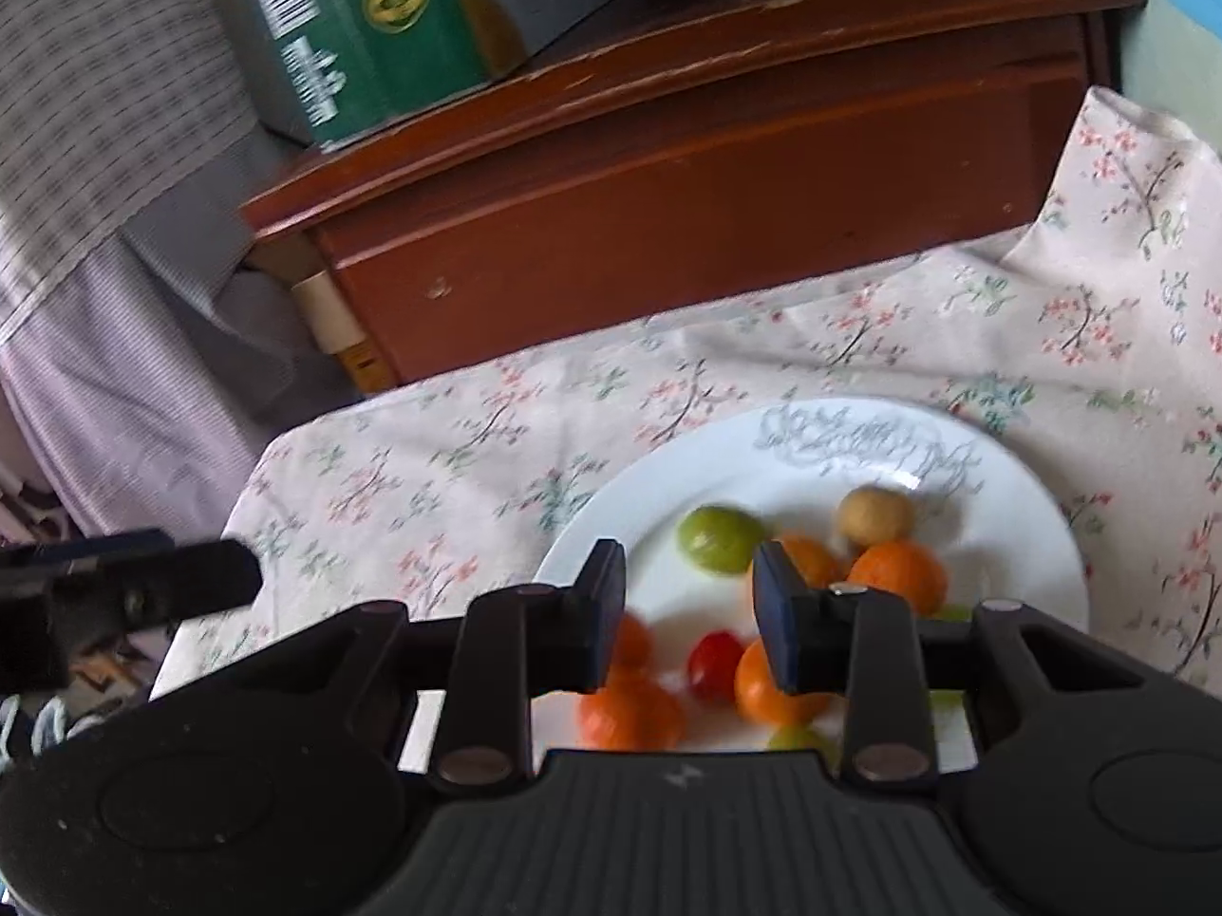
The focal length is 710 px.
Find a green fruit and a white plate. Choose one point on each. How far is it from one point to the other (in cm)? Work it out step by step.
Green fruit: pixel (720, 539), depth ≈ 24.8 cm
White plate: pixel (783, 462), depth ≈ 28.9 cm
Gap in the image plane ≈ 3.7 cm
Depth gap = 28.9 − 24.8 = 4.1 cm
Total distance = √(gap in the image plane² + depth gap²) = √(3.7² + 4.1²) = 5.5 cm
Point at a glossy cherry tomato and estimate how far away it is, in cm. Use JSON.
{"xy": [715, 659], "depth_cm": 21.7}
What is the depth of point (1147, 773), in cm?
4.8
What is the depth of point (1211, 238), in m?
0.22
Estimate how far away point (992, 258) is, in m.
0.34
